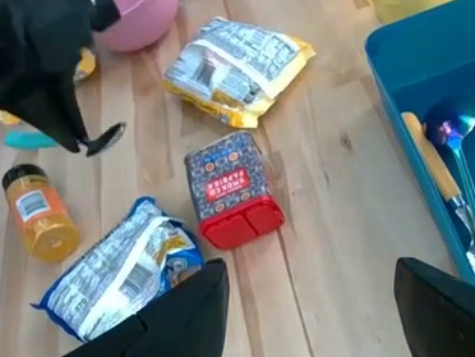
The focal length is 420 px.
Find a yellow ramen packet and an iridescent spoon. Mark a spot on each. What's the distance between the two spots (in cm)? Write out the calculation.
Yellow ramen packet: at (241, 60), depth ≈ 41.4 cm
Iridescent spoon: at (452, 115), depth ≈ 34.6 cm
Difference across the image ≈ 19.4 cm
Depth difference = 41.4 - 34.6 = 6.8 cm
Straight-line distance = √(difference across the image² + depth difference²) = √(19.4² + 6.8²) = 20.6 cm
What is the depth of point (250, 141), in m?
0.360
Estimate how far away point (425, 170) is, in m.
0.306
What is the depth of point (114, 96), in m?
0.516
